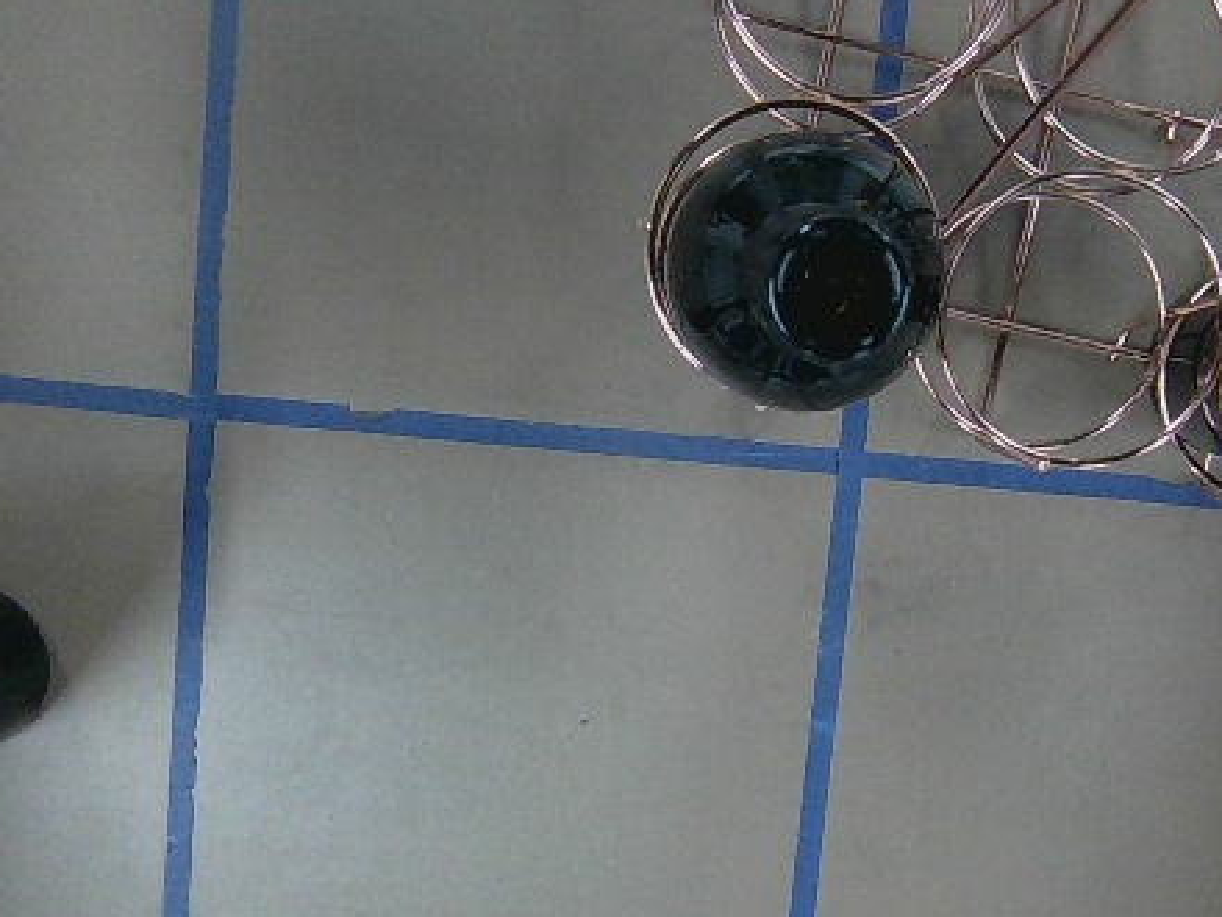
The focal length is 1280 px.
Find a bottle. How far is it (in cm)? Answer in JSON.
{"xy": [801, 279], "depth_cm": 22.4}
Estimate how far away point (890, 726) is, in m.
0.497
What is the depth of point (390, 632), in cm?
48.8
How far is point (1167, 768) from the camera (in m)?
0.501
